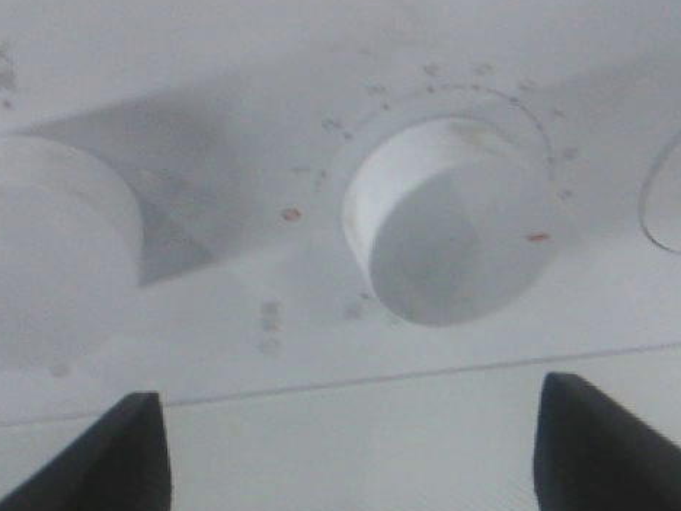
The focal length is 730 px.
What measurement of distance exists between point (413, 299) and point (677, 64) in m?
0.06

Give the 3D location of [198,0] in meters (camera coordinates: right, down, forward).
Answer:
(-0.022, -0.039, 0.111)

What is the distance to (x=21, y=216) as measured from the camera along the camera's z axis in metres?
0.11

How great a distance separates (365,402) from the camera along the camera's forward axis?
164 mm

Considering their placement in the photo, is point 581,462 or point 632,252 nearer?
point 581,462

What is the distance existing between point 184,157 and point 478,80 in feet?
0.17

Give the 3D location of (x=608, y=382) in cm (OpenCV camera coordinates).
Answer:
(6.4, 3.0, 17.5)

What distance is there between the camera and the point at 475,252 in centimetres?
12.7

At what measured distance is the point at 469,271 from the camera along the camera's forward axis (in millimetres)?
129

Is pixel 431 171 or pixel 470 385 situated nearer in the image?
pixel 431 171

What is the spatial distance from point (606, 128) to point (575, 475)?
0.219ft

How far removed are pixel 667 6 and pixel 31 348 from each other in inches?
4.80

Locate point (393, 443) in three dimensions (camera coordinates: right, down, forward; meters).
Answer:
(0.013, 0.045, 0.174)

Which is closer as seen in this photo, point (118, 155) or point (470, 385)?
point (118, 155)

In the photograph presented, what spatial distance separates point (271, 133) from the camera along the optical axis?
0.12 meters

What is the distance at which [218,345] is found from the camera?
0.483 feet

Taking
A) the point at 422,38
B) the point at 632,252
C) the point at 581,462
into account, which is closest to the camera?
the point at 581,462

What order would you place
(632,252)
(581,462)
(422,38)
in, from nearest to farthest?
(581,462) < (422,38) < (632,252)

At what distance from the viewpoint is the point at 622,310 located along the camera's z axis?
0.16m

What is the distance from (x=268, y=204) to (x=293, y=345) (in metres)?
0.03

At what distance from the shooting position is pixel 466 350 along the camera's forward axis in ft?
0.53

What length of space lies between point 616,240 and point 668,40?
4.1 centimetres

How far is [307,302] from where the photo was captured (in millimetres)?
145
